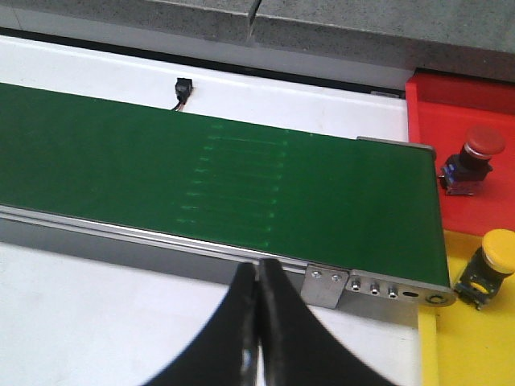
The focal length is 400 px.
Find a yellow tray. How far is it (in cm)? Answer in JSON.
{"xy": [467, 346], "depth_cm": 34.2}
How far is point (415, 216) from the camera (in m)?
0.34
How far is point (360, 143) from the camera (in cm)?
39.7
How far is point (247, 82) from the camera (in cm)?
57.1
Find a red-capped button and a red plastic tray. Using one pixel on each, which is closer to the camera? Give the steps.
Red-capped button: at (485, 140), depth ≈ 39.5 cm
Red plastic tray: at (446, 104), depth ≈ 54.6 cm
Compare the depths: 39.5 < 54.6
Answer: red-capped button
